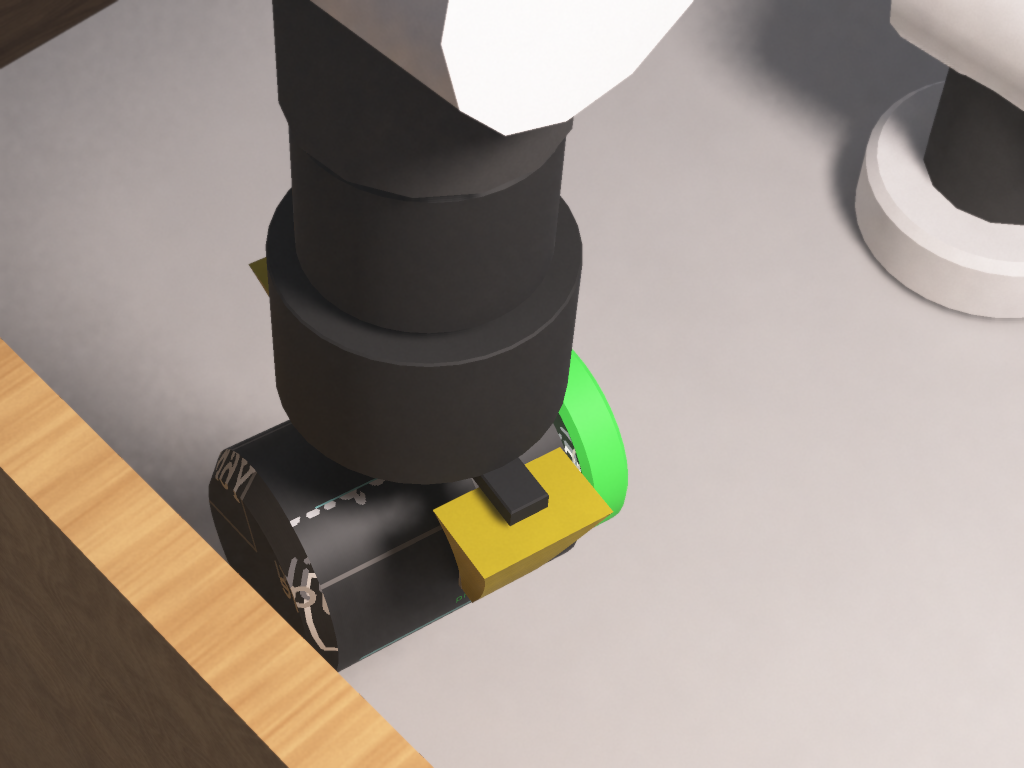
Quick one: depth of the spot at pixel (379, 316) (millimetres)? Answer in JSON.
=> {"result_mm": 407}
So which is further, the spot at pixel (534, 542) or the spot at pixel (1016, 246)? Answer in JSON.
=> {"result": "spot at pixel (1016, 246)"}
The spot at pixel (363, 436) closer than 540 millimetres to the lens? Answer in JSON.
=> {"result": true}
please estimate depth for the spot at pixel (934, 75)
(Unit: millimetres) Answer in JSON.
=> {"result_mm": 823}
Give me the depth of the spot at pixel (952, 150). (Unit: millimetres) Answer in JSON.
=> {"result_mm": 713}
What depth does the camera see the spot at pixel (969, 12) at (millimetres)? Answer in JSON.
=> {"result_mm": 649}
